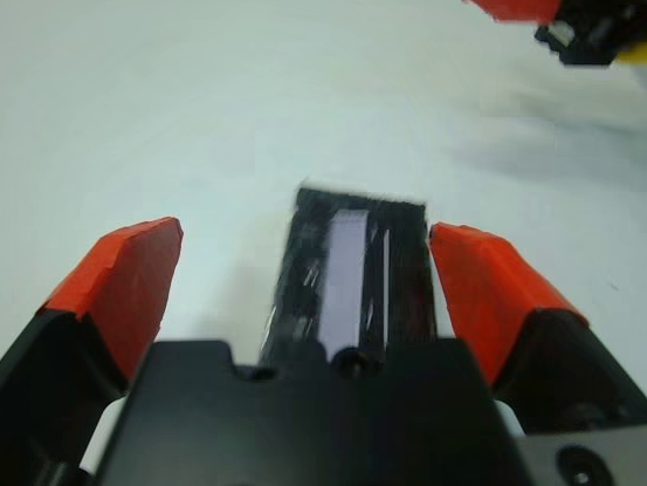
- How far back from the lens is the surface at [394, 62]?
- 28.5 cm
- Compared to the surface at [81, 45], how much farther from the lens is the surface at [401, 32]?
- 7.3 cm
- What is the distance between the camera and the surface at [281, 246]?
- 16.0 cm
